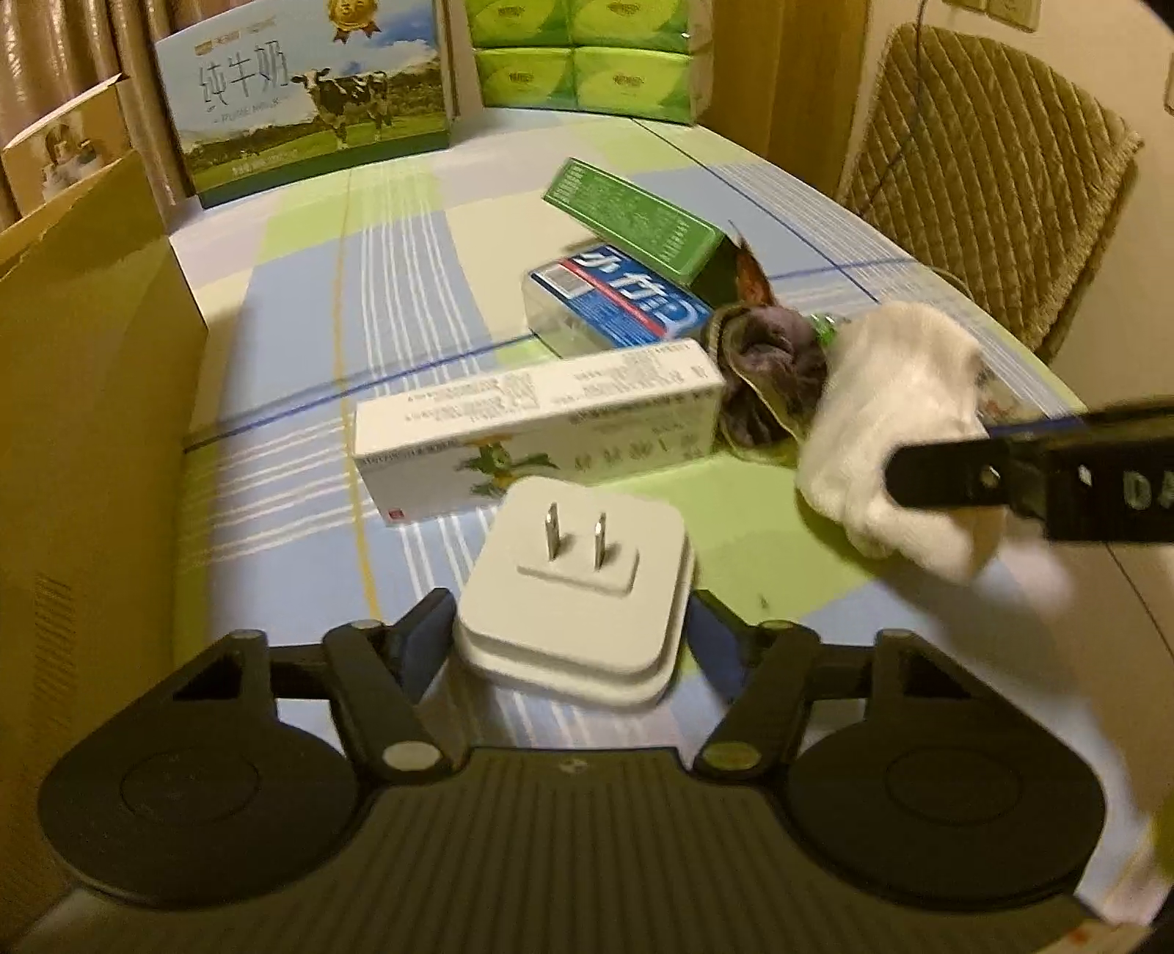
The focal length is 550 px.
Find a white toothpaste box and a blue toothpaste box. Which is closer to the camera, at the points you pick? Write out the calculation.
White toothpaste box: pixel (535, 424), depth ≈ 17.5 cm
Blue toothpaste box: pixel (624, 300), depth ≈ 22.4 cm
Comparison: 17.5 < 22.4
Closer to the camera: white toothpaste box
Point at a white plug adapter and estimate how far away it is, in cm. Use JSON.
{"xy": [579, 588], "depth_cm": 13.7}
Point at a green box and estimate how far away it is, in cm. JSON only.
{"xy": [629, 220], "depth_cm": 24.0}
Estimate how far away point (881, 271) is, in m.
0.30
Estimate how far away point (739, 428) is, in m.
0.20
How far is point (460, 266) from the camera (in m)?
0.30
